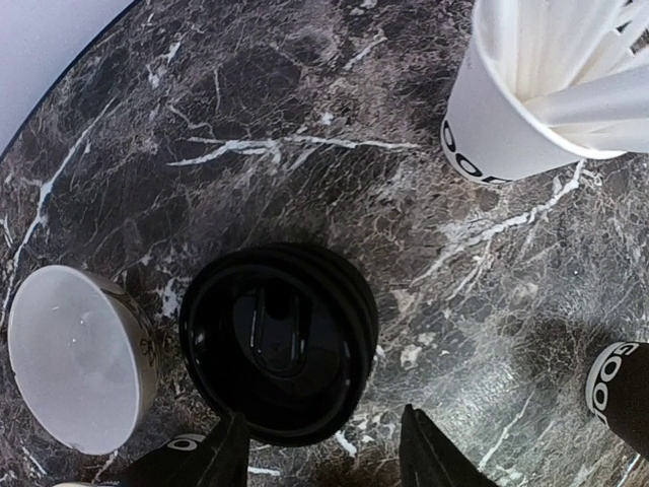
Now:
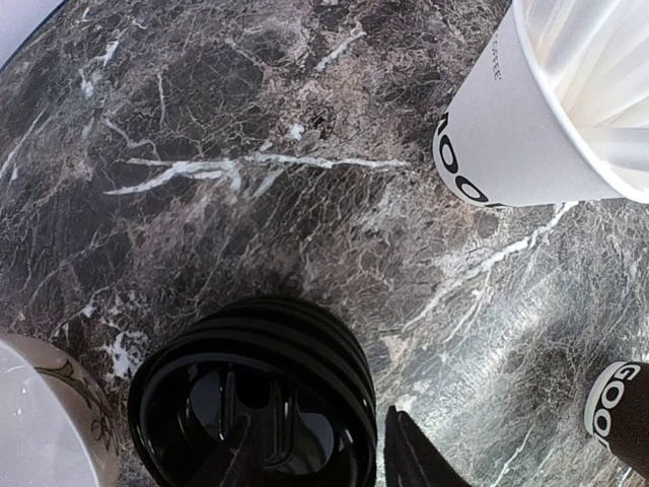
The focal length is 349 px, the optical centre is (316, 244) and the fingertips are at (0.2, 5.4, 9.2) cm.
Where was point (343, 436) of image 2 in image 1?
[342, 351]
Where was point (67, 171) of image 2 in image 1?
[135, 147]
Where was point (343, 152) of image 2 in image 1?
[364, 136]
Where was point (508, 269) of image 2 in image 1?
[508, 240]
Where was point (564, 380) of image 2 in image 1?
[564, 352]
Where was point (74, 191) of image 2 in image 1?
[141, 162]
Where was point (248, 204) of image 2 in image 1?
[286, 175]
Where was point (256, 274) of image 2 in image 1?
[289, 231]
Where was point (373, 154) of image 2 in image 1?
[389, 138]
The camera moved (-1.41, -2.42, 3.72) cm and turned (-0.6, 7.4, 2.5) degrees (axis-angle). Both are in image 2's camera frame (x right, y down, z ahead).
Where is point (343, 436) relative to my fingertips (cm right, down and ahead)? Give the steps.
Same point in image 1: (342, 351)
Lens distortion: too large to triangulate
Depth ≈ 10.0 cm
Right of the camera ≈ 0.9 cm
Down from the camera ≈ 6.2 cm
From the fingertips = (right, down, depth) - fingertips = (0.9, 6.2, 10.0) - (0.2, 5.4, 9.2) = (0.7, 0.8, 0.8) cm
Between the fingers? maybe
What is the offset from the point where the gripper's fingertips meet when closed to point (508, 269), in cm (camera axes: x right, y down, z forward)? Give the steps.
Same point in image 1: (508, 240)
Lens distortion: significant, but it mostly cancels in the depth
With the camera's turn undone = (508, 240) rotated by (0.6, -7.4, -2.5) degrees = (453, 230)
Disparity in x = 453 - 508 = -55 px
Pixels from centre = 453 - 316 = 137 px
Depth = (focal length · move right - pixels from centre · move ahead) / disparity = (349 · (-1.41) - 137 · 3.72) / (-55) = (-492.09 - 509.64) / (-55) = -1001.73 / (-55) = 18.2 cm
Right of the camera ≈ 11.2 cm
Down from the camera ≈ 1.4 cm
From the fingertips = (right, down, depth) - fingertips = (11.2, 1.4, 18.2) - (0.2, 5.4, 9.2) = (11.0, -4.0, 9.0) cm
Between the fingers? no
